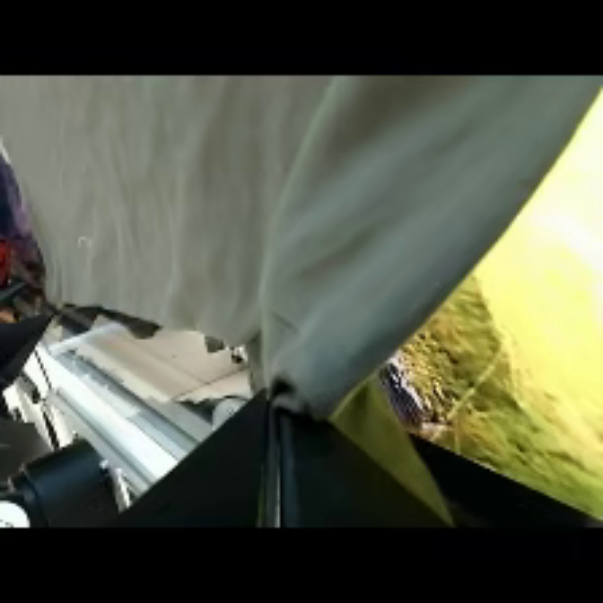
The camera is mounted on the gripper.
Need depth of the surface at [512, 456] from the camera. Around 27.1 cm.
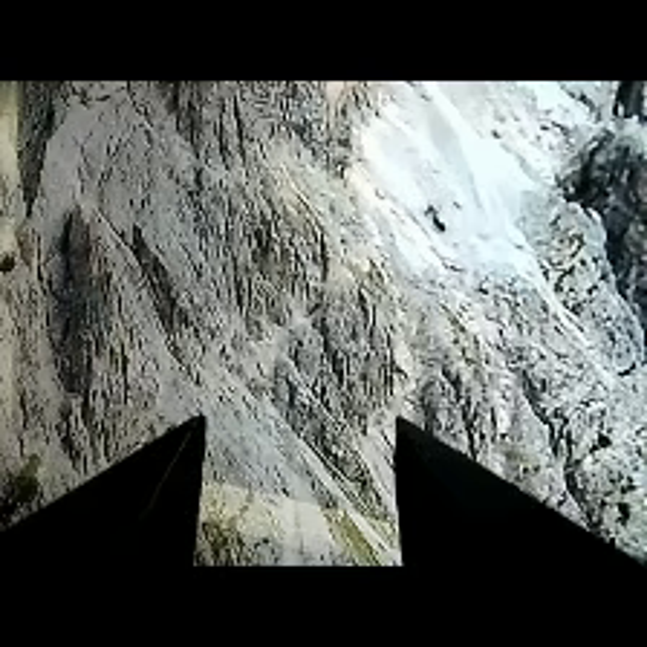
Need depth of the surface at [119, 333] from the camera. Around 46.0 cm.
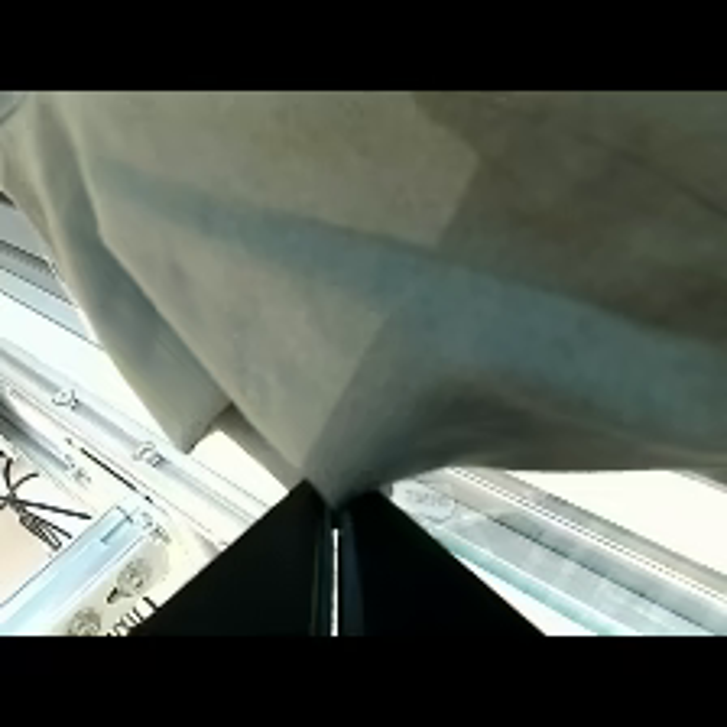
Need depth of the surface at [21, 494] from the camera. Around 67.2 cm.
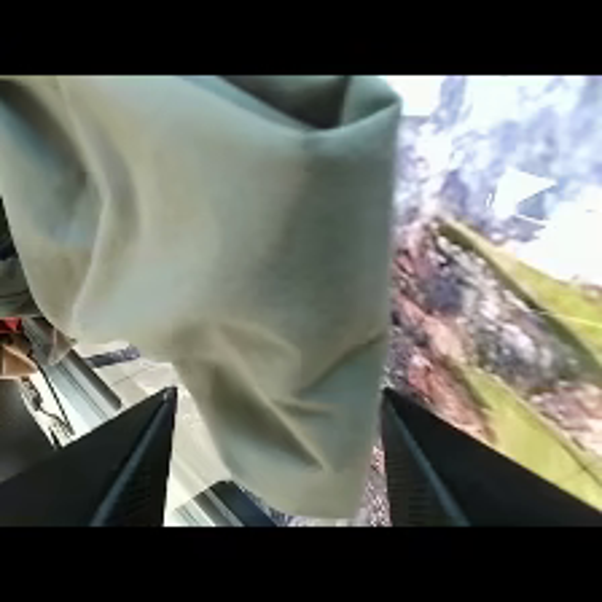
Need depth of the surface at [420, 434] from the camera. Around 13.4 cm.
